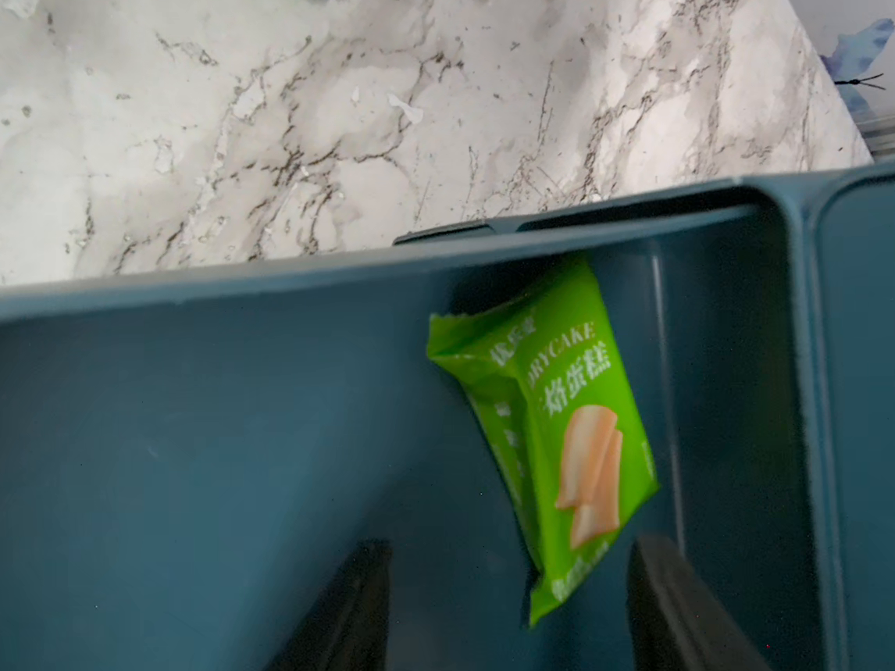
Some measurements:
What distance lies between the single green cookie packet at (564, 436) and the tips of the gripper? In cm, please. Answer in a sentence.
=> The fingertips are 3.4 cm from the single green cookie packet at (564, 436).
